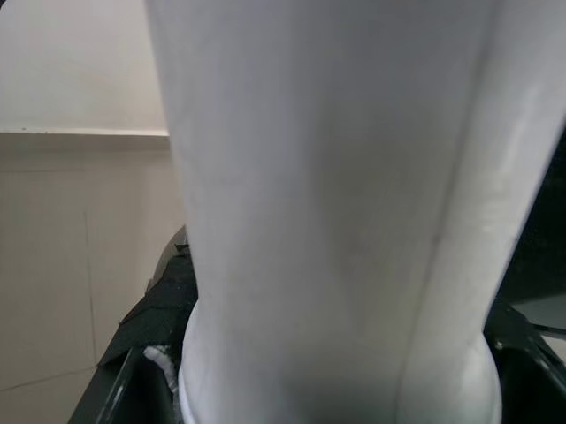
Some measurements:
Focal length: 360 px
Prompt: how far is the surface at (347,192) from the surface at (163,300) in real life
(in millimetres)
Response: I get 43 millimetres.

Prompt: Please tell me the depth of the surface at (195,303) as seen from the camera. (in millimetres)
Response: That's 69 millimetres.

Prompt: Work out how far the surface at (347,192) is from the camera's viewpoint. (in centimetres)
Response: 5.0 centimetres from the camera.

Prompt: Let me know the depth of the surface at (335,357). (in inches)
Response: Around 2.4 inches.

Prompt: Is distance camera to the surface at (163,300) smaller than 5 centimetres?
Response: no

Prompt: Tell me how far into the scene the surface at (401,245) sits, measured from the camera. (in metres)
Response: Somewhere near 0.055 metres.

